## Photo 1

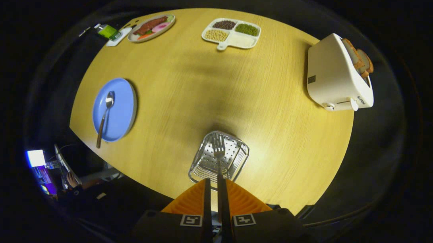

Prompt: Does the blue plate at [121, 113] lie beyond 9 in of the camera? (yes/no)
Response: yes

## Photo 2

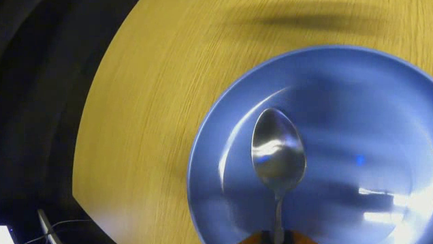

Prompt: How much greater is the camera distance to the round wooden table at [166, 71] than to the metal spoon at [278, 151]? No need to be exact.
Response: 4 in

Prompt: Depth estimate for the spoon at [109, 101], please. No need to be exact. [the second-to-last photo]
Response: 12 in

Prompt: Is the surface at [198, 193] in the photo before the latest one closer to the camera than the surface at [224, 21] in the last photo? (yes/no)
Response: yes

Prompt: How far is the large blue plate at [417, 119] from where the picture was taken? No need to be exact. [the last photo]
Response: 4 in

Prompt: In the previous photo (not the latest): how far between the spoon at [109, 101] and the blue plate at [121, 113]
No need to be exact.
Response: 3 in

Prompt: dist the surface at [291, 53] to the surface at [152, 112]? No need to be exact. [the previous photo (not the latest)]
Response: 17 in

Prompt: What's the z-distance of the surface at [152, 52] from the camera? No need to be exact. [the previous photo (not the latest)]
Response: 13 in

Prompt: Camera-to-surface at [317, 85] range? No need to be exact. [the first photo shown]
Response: 8 in

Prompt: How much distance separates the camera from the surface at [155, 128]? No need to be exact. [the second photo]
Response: 10 in

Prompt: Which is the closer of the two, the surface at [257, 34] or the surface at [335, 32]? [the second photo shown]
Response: the surface at [335, 32]

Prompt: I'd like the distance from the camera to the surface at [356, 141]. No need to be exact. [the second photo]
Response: 5 in

